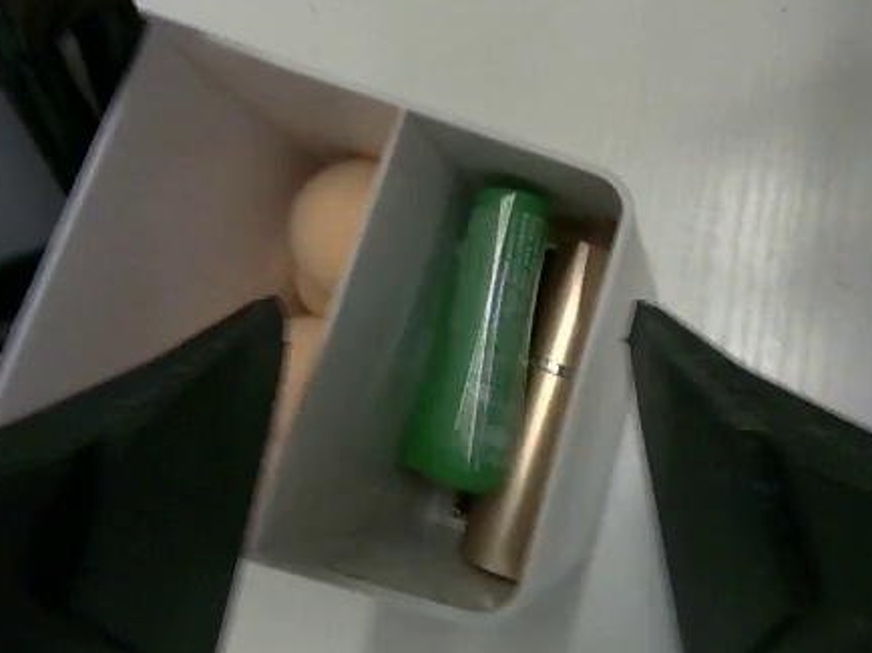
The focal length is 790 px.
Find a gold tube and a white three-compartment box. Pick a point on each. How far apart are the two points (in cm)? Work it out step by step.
Gold tube: pixel (505, 517), depth ≈ 17.5 cm
White three-compartment box: pixel (169, 240), depth ≈ 17.7 cm
Offset across the image ≈ 9.8 cm
Depth offset = 17.7 − 17.5 = 0.2 cm
Total distance = √(offset across the image² + depth offset²) = √(9.8² + 0.2²) = 9.8 cm
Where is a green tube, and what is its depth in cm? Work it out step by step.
Position in the image: (465, 422)
Opposite edges: (447, 485), (523, 191)
Apparent size = √((523 − 447)² + (485 − 191)²) = 304 px
Physical size ≈ 6.9 cm
Depth = focal length × physical size ÷ apparent size = 790 × 6.9 ÷ 304 = 17.9 cm
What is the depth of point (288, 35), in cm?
29.7
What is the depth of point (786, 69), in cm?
23.8
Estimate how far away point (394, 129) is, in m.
0.163
